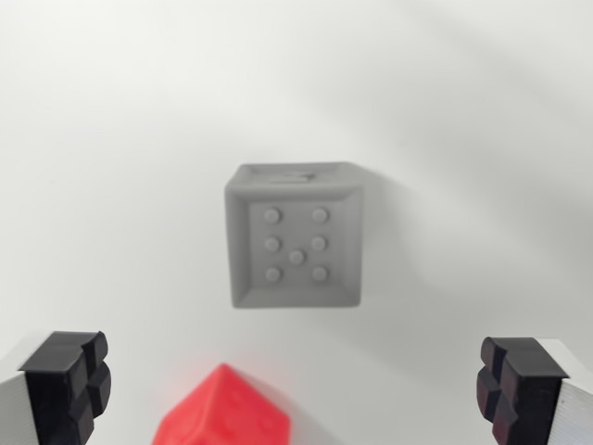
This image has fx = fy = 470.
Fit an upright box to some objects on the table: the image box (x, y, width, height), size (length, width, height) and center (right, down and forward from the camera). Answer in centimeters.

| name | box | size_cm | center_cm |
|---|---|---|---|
| gray cube | [225, 163, 138, 145] | [5.6, 5.2, 5.5] | [0.2, 0.3, 21.5] |

